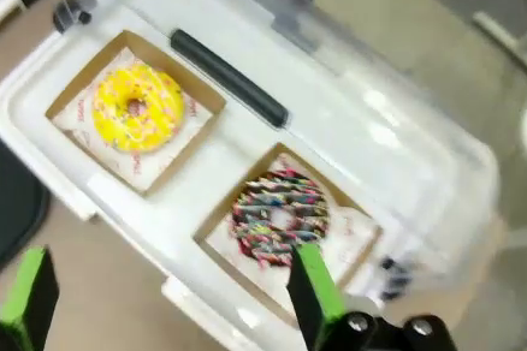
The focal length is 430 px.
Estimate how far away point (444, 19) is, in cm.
142.5
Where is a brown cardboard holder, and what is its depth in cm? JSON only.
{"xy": [153, 55], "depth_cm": 45.9}
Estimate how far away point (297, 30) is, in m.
0.31
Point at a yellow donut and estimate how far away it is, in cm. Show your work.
Position in the image: (136, 102)
Endpoints: (105, 141), (169, 77)
Span in the image = √((169 - 105)² + (141 - 77)²) = 91 px
Real span ≈ 9.0 cm
Depth = focal length · real span / span in the image = 430 · 9.0 / 91 = 42.5 cm
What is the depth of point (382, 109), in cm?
28.4
